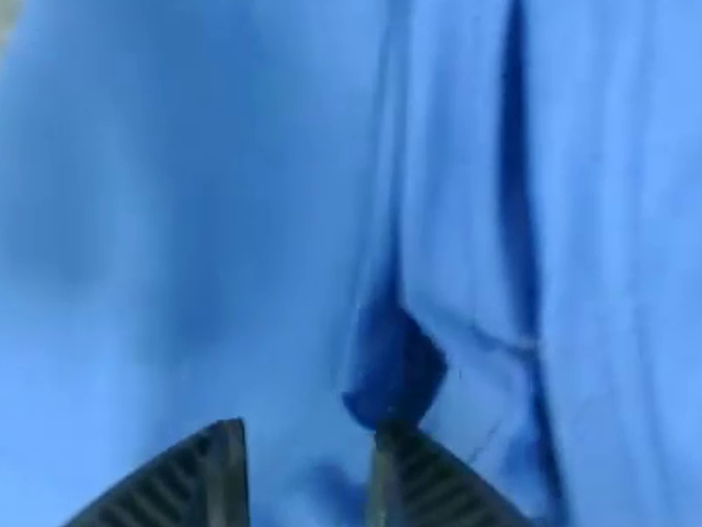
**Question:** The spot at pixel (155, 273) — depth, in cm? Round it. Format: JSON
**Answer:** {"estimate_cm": 15}

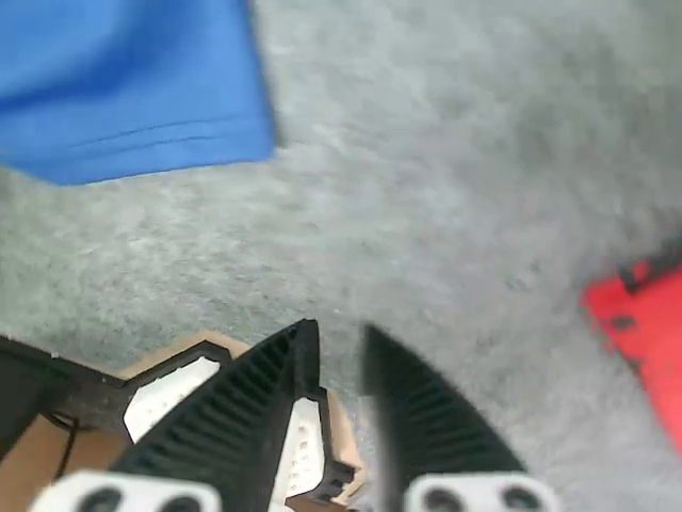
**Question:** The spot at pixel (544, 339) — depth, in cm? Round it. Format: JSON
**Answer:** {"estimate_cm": 22}

